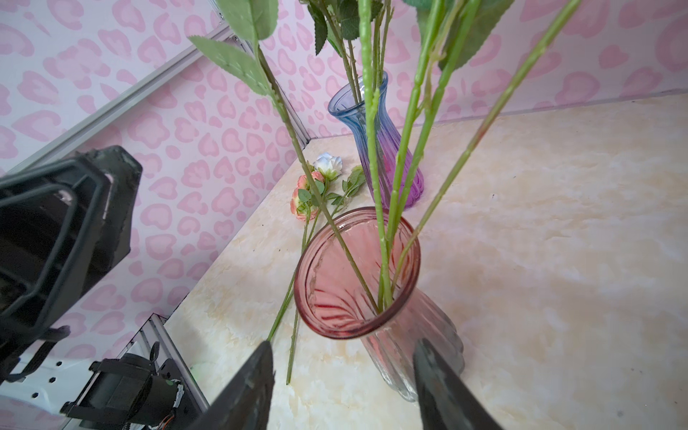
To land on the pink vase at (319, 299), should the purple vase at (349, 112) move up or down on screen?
down
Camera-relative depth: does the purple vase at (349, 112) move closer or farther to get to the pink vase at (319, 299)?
closer
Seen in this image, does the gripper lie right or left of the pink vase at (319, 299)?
right
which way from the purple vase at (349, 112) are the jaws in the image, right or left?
left
